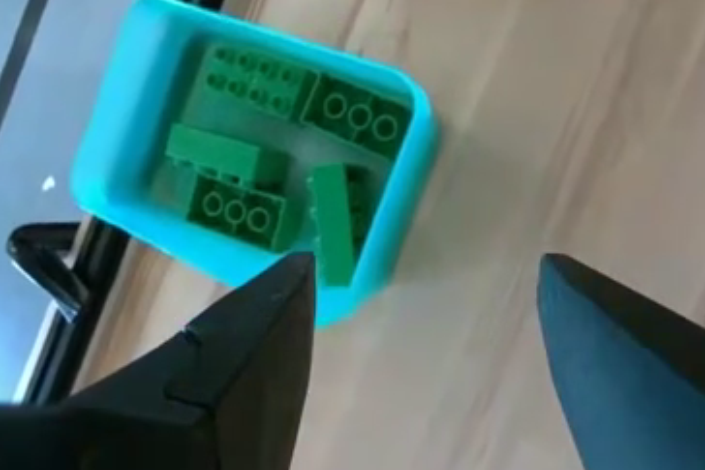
With respect to the fingers, the teal bin located at (144, 74) is located on the left.
Looking down the gripper's axis, the fingertips are behind the teal bin located at (144, 74) by 275 millimeters.
